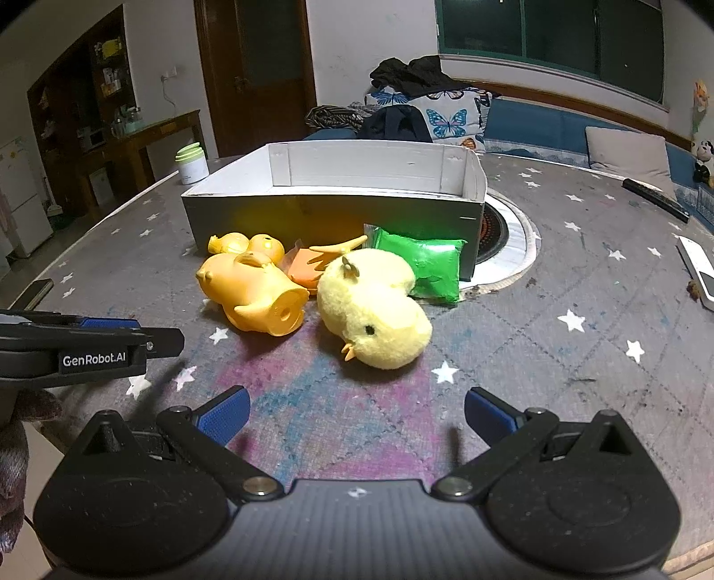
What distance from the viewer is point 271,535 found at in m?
0.043

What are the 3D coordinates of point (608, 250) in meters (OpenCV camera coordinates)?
(0.285, -0.066, 0.293)

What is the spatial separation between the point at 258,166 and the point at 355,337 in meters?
0.340

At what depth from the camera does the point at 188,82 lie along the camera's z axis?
1.863 meters

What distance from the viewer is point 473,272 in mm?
267

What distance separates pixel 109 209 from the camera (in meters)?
2.800

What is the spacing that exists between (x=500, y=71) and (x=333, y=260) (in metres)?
2.512

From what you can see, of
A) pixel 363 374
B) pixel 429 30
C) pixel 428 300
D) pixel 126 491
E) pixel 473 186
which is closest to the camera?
pixel 126 491

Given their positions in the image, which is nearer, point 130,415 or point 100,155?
point 130,415

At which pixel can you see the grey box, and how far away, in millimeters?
(330,196), 250 millimeters

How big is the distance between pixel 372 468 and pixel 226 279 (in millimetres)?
155

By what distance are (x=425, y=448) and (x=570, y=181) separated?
549 mm

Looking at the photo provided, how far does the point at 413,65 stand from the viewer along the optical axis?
4.723ft

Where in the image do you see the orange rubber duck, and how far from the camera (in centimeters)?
(250, 295), 20.7 centimeters

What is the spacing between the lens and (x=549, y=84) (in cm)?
170.0

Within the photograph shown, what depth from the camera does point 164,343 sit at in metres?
0.183

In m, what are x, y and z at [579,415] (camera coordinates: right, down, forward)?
(0.135, 0.064, 0.160)

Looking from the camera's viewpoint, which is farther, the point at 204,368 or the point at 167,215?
the point at 167,215

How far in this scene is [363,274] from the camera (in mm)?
196
